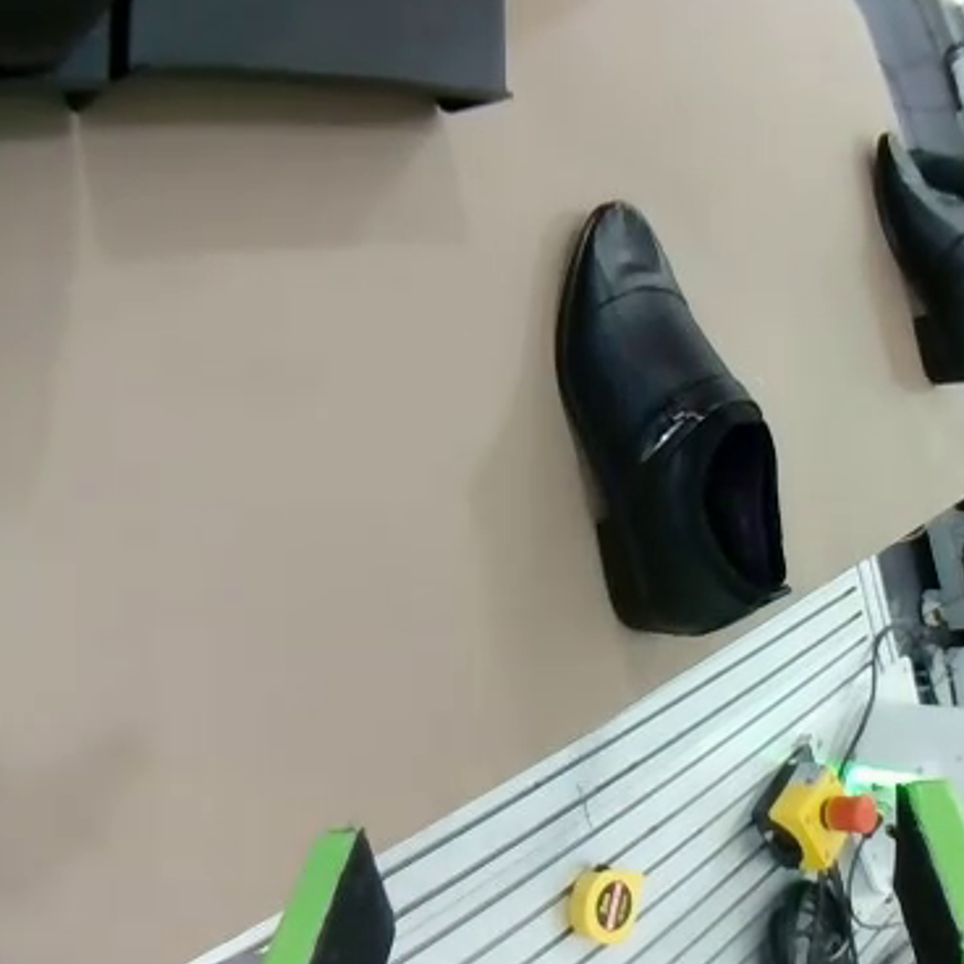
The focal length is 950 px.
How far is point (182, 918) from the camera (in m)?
0.363
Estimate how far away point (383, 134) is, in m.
0.476
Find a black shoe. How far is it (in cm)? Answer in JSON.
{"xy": [677, 441], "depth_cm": 51.9}
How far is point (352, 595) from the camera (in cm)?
44.6
